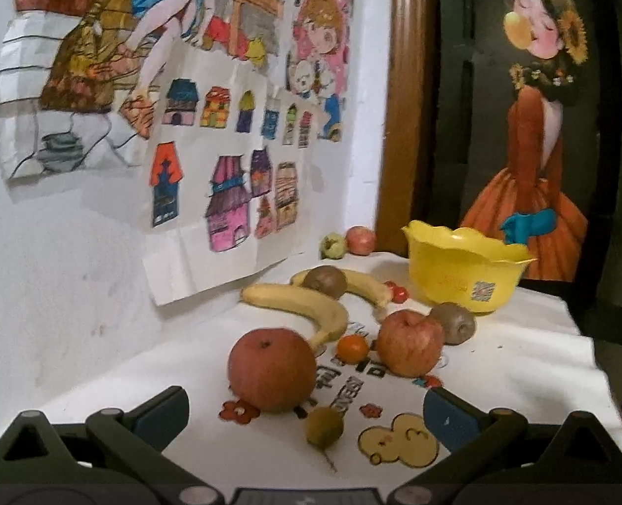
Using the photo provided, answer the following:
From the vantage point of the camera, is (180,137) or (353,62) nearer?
(180,137)

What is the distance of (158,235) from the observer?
33.2 cm

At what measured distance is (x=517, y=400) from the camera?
0.295 m

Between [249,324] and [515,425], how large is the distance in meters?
0.359

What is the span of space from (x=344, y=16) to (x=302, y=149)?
32.4cm

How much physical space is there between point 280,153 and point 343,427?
391 millimetres

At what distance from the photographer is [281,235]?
54.7cm

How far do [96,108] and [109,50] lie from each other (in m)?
0.053

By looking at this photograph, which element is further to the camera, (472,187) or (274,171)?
(472,187)

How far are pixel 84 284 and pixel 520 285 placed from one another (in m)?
1.227

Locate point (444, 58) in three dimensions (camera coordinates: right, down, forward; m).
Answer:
(0.375, -0.564, 0.887)

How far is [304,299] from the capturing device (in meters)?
0.440

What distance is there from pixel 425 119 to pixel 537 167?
0.490 m

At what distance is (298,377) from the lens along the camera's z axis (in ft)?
0.829

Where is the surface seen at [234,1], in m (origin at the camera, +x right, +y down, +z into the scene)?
(-0.086, -0.300, 0.352)

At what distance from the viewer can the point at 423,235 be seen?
614mm

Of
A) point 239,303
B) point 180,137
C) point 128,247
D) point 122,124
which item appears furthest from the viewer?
point 239,303

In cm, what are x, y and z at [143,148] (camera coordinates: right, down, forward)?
(-14.8, -9.7, 29.5)

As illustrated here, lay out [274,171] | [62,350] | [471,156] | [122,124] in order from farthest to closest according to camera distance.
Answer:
1. [471,156]
2. [274,171]
3. [122,124]
4. [62,350]

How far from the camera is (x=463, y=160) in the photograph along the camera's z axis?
3.171 ft

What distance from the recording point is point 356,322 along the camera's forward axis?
44.8 centimetres

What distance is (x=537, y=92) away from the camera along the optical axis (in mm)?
935

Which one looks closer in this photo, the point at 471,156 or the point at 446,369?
the point at 446,369
